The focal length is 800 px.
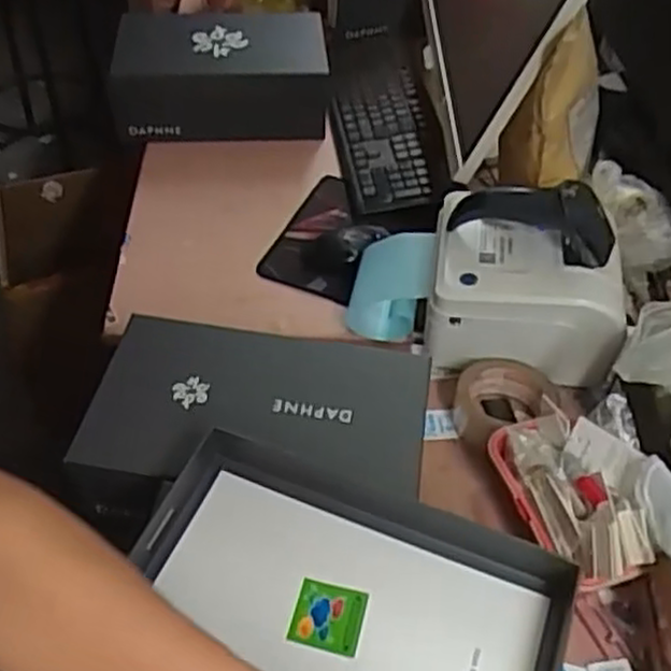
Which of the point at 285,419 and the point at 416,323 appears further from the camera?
the point at 416,323

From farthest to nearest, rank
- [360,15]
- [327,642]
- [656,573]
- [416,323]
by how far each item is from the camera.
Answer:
[360,15]
[416,323]
[656,573]
[327,642]

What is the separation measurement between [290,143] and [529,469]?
0.600m

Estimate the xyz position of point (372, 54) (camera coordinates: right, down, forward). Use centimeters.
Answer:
(5.5, -41.8, 118.5)

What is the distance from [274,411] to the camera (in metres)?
0.721

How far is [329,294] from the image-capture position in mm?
945

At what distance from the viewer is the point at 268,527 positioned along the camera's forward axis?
25.59 inches

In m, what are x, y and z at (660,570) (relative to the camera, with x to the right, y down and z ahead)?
(0.258, 0.186, 0.649)

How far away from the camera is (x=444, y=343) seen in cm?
84.0

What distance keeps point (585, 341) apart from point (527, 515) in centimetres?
19.7

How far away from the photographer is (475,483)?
0.798 m

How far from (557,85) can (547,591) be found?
0.594 meters

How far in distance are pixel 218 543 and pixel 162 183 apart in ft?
1.892

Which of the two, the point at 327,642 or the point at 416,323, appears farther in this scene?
the point at 416,323

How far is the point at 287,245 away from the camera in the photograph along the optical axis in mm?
995

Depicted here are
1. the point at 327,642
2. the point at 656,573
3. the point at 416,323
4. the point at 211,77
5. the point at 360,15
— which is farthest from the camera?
the point at 360,15

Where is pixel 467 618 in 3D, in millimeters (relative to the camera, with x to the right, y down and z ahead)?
(98, 212, 610)

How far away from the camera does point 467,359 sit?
852 mm

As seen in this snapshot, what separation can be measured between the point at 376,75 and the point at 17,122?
53.71 inches

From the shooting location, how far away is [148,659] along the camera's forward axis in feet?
1.316

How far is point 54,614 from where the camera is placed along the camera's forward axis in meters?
0.395

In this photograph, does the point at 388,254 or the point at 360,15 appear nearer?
the point at 388,254

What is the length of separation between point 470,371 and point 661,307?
7.69 inches
